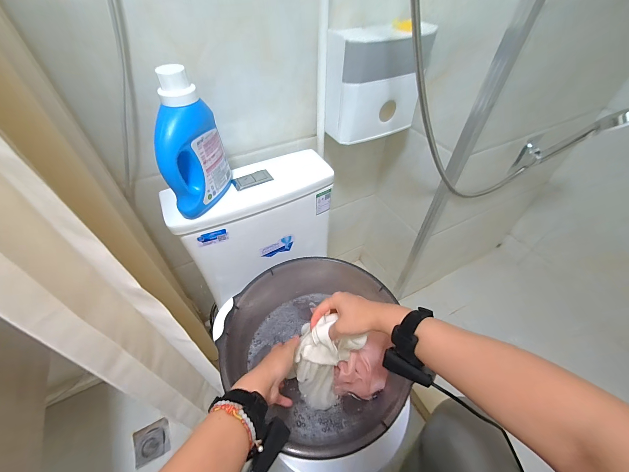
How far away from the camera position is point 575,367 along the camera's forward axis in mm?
1176

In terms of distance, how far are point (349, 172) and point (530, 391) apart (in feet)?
2.696

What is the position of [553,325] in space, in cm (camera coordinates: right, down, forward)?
(106.7, 40.0, 120.8)

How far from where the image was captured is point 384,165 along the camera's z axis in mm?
957

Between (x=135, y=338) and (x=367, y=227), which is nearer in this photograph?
(x=135, y=338)

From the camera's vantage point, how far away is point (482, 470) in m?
0.422

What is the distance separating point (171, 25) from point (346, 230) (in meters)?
0.864

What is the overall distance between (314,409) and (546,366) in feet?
1.370

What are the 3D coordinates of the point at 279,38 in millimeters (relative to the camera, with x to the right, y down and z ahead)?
(-72, -405, 554)

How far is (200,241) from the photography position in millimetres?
554

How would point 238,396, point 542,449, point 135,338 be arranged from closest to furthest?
point 542,449 < point 238,396 < point 135,338

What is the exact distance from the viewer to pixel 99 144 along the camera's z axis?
50.6cm

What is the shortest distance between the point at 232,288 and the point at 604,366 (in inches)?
58.37

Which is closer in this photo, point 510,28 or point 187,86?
point 187,86

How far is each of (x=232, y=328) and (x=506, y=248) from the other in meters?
1.372

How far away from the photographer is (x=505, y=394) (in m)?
0.261

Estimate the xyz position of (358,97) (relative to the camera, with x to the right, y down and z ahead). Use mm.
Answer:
(97, -304, 594)

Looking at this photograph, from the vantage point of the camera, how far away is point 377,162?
0.963 m

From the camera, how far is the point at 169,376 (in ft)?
1.606

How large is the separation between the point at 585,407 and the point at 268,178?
559 mm

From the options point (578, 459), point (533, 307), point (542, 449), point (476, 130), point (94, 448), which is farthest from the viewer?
point (533, 307)

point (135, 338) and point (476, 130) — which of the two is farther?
point (476, 130)

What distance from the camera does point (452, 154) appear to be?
0.712m
